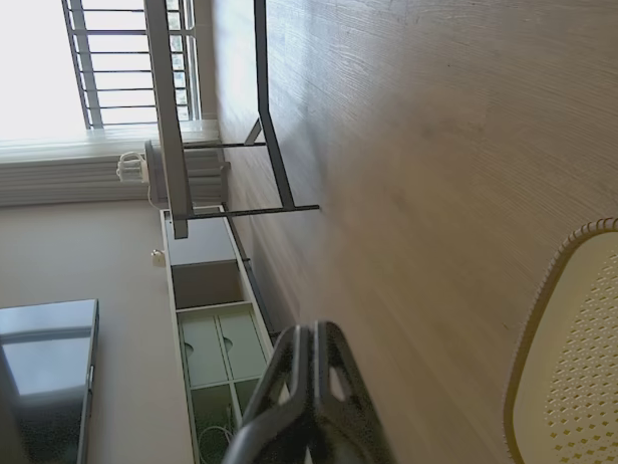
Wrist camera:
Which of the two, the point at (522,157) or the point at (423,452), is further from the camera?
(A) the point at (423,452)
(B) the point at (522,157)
A
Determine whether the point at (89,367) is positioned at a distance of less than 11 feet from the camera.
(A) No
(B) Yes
B
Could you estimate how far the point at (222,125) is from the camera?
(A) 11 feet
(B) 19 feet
A
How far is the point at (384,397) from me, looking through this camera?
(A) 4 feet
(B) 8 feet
A
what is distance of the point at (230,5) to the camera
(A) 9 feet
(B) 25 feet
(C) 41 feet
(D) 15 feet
A
